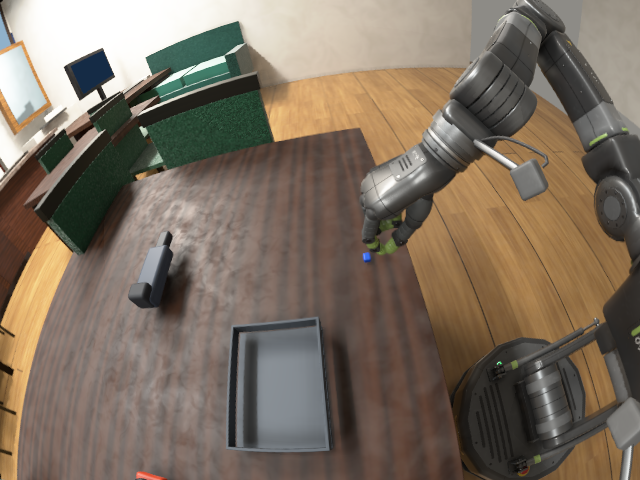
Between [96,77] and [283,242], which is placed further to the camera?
[96,77]

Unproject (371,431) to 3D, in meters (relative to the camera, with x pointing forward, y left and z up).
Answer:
(0.286, -0.065, -0.243)

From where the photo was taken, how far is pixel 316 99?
2862 mm

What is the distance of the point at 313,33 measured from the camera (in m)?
2.99

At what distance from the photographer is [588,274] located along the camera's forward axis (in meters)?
1.01

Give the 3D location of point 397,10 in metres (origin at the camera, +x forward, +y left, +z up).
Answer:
(2.730, -1.060, 3.138)

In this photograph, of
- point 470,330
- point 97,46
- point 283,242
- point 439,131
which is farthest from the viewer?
point 97,46

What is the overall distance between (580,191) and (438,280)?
154.1 cm

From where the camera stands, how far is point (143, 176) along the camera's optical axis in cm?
243.6

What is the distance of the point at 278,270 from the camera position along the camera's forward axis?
1.558ft

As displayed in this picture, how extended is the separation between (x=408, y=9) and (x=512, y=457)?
4465 millimetres

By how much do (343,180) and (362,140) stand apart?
0.18 meters

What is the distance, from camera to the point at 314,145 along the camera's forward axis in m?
0.73

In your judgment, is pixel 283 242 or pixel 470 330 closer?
pixel 283 242

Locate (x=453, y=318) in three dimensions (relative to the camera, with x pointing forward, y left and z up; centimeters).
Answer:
(107.6, -58.6, -34.5)

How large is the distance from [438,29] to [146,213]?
14.197ft

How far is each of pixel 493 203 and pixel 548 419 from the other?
131.2cm

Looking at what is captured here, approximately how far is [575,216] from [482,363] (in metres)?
1.43

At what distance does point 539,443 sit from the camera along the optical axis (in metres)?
0.48

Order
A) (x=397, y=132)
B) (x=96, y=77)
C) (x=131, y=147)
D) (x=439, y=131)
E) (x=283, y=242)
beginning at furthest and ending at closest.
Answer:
1. (x=96, y=77)
2. (x=397, y=132)
3. (x=131, y=147)
4. (x=283, y=242)
5. (x=439, y=131)

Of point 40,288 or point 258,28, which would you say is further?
point 258,28

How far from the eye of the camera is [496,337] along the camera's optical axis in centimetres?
97.2

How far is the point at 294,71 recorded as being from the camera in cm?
341.1
